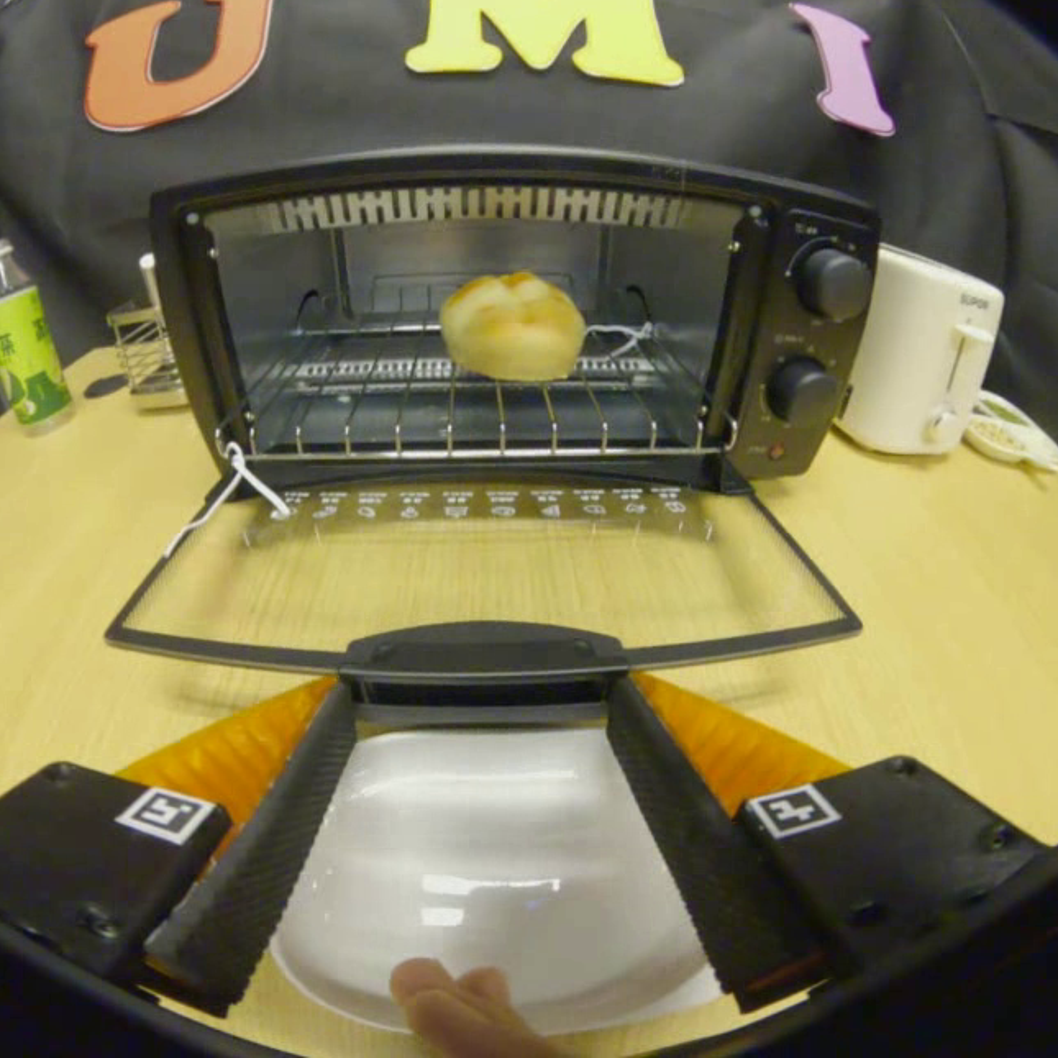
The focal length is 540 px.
To reach the black toaster oven at (806, 337) from the image centre, should the gripper move towards or away from the image's left edge? -> away from
Keeping the white appliance at (922, 353) visible while masking the round bread roll at (510, 325), from which side of the image should a card slide in: right or left? -> left
Loading items starting from the right side of the image, is the round bread roll at (510, 325) loaded after or before the white appliance at (922, 353)? -> after
